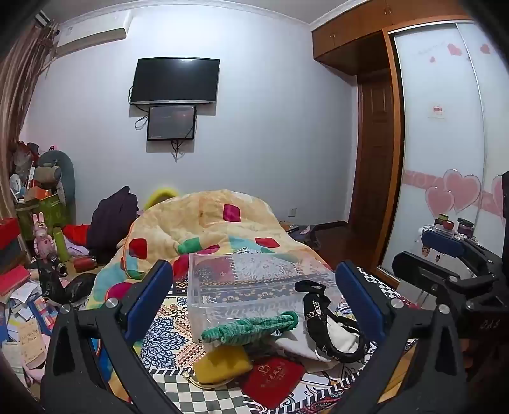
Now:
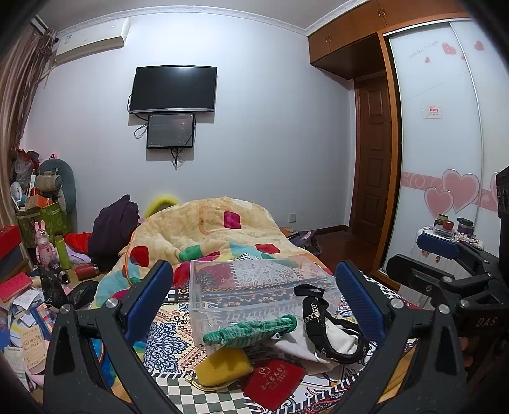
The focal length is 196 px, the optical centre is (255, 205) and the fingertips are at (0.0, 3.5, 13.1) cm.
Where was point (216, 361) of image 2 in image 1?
[215, 359]
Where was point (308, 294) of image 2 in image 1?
[309, 290]
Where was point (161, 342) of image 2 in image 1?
[158, 338]
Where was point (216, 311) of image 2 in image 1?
[215, 306]
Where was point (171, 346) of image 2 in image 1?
[169, 342]
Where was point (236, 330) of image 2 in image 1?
[236, 327]
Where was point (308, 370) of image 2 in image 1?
[308, 368]
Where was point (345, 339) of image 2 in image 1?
[346, 338]
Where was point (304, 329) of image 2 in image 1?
[305, 327]
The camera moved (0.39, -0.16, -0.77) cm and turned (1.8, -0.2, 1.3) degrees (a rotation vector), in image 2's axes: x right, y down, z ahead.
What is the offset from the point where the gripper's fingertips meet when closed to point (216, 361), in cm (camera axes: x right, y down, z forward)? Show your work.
Match in image 1: (215, 359)
Lens distortion: too large to triangulate
Depth by eye ~ 16.4 cm
Right of the camera ~ -4.4 cm
Down from the camera ~ 17.4 cm
Offset = (right, down, depth) - fingertips = (-4.4, 17.4, 16.4) - (0.0, 3.5, 13.1) = (-4.4, 13.9, 3.3) cm
Is that point where the fingertips would close? no
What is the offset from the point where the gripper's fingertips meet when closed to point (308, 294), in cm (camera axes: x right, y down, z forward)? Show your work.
Match in image 1: (309, 290)
Lens distortion: too large to triangulate
Depth by eye ~ 25.0 cm
Right of the camera ~ 7.6 cm
Down from the camera ~ 12.5 cm
Offset = (right, down, depth) - fingertips = (7.6, 12.5, 25.0) - (0.0, 3.5, 13.1) = (7.6, 9.0, 11.9) cm
Is that point where the fingertips would close? no
